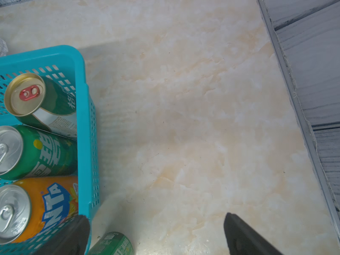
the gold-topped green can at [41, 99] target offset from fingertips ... left: 14.0 centimeters, up: 4.7 centimeters, forward: 10.7 centimeters
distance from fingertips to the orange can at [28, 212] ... 14.6 centimeters
